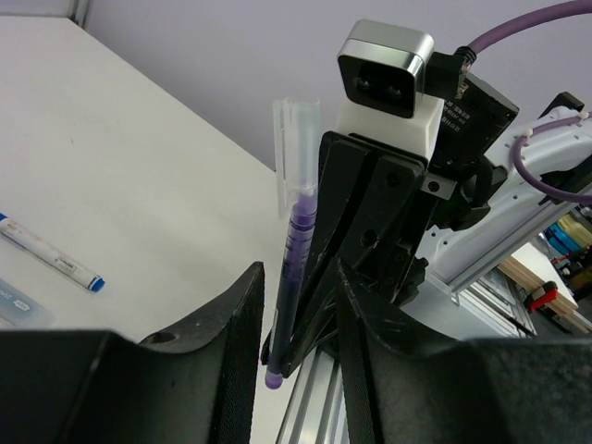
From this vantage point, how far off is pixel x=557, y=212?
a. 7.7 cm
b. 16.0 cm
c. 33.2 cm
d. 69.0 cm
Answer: d
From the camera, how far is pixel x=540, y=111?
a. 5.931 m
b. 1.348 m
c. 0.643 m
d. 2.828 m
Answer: c
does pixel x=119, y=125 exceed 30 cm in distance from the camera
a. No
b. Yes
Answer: b
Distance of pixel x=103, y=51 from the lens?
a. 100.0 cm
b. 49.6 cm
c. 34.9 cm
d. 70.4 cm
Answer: d
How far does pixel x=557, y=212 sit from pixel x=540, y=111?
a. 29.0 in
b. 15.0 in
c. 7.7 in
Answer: c
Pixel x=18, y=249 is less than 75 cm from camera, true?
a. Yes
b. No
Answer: a
